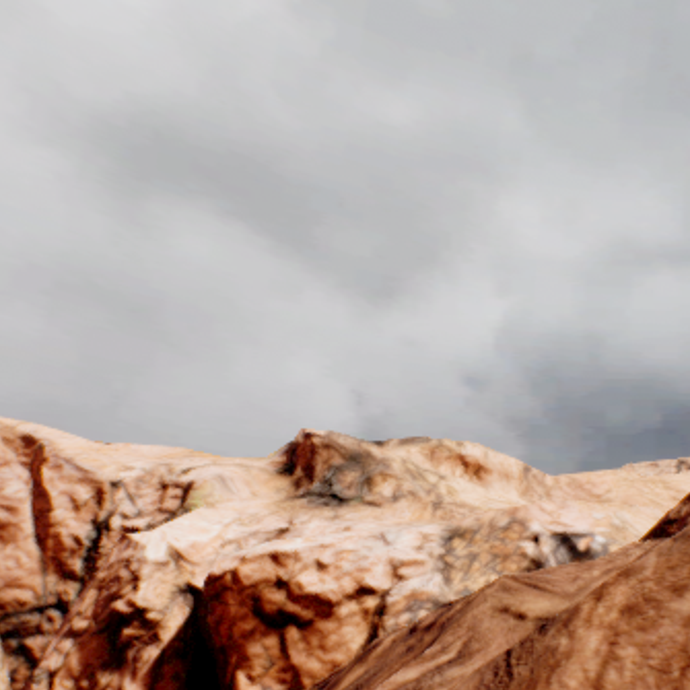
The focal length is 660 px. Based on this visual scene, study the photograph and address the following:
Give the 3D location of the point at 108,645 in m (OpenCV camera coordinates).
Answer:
(-9.45, 12.42, 27.07)

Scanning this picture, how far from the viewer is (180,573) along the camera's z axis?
95.1 feet

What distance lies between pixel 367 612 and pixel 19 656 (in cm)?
2148

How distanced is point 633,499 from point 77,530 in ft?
106

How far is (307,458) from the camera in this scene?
40178 millimetres

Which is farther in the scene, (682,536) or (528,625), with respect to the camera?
(528,625)

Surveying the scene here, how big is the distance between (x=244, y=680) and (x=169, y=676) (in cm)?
389

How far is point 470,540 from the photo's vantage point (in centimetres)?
2545

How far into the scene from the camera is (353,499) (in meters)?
35.8

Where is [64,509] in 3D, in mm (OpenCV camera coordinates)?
(-14681, 9257, 37372)

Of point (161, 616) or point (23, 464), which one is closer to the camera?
point (161, 616)

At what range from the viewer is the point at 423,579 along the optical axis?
77.9 ft

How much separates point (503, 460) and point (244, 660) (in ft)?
74.7

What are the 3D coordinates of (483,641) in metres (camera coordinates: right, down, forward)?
(1.42, 3.09, 6.29)

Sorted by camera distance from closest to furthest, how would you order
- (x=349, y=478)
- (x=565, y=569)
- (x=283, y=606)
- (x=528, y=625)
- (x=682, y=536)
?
(x=682, y=536)
(x=528, y=625)
(x=565, y=569)
(x=283, y=606)
(x=349, y=478)

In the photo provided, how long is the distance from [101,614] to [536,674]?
27668mm

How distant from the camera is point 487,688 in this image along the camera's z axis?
466 centimetres

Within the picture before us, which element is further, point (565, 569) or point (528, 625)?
point (565, 569)

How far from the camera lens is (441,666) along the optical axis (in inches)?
240

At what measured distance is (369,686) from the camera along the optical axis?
7.58 metres

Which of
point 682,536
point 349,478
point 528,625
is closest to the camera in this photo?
point 682,536

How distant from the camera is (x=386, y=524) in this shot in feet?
102

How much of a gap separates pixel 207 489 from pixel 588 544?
21.0 m
